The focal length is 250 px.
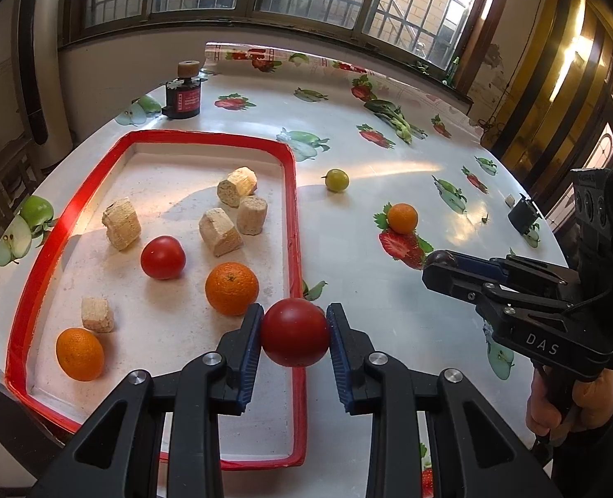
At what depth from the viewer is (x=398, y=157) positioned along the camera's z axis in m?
0.404

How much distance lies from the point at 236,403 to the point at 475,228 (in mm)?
409

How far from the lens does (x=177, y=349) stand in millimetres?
143

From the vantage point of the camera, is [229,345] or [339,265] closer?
[229,345]

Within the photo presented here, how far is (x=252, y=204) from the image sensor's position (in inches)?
7.99

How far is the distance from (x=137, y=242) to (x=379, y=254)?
0.226 m

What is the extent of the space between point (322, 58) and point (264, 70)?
14.5cm

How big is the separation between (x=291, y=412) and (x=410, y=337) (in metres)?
0.118

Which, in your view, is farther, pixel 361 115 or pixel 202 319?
pixel 361 115

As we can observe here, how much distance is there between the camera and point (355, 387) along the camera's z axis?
71mm

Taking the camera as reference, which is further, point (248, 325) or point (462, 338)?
point (462, 338)

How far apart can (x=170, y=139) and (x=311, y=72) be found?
45.9 centimetres

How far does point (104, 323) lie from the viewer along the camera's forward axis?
0.120m

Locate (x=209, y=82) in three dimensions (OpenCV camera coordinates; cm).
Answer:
(-21.2, -37.2, 44.6)

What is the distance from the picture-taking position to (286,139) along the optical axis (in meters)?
0.342

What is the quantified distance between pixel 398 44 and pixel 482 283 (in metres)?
1.654

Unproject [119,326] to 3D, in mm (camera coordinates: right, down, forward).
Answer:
(-130, 55, 137)

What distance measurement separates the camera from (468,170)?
0.503 metres

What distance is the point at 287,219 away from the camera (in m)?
0.229

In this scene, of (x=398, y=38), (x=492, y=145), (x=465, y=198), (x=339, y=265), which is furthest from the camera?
(x=492, y=145)

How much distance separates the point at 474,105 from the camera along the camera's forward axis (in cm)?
111.5

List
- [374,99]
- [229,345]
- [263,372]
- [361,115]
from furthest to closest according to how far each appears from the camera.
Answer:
[374,99] > [361,115] > [263,372] > [229,345]

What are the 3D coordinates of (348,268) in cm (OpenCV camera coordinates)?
(3.8, 1.8, 22.6)
